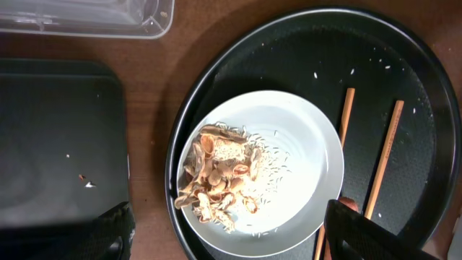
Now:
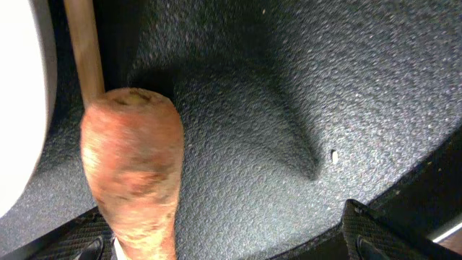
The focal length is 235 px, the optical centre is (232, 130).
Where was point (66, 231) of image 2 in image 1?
on the gripper
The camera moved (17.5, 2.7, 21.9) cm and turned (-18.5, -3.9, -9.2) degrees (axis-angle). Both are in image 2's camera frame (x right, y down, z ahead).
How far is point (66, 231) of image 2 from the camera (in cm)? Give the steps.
Same point in image 1: it moves with the camera, so can't triangulate
Estimated depth ≈ 6.9 cm
